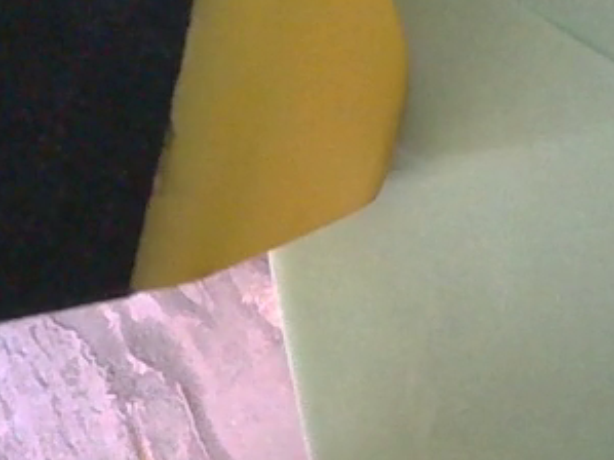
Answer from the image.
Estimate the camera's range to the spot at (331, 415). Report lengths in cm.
9 cm.
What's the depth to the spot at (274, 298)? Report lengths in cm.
9 cm.
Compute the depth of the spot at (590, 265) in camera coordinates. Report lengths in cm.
8 cm.
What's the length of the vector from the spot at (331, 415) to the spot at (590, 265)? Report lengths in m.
0.03 m.
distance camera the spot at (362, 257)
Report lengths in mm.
86 mm.
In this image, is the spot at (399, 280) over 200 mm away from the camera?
No.
